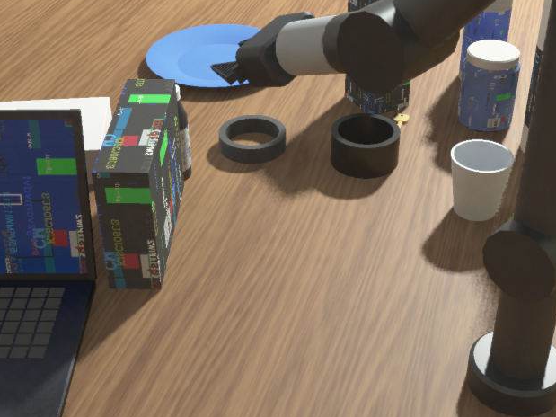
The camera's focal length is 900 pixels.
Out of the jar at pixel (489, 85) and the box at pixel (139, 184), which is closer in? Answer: the box
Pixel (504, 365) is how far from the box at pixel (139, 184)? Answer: approximately 0.409 meters
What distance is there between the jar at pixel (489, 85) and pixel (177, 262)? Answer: approximately 0.511 meters
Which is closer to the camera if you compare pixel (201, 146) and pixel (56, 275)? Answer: pixel (56, 275)
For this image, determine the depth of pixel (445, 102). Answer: approximately 1.377 meters
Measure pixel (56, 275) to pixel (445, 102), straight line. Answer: approximately 0.666 meters
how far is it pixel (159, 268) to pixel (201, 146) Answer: approximately 0.313 meters
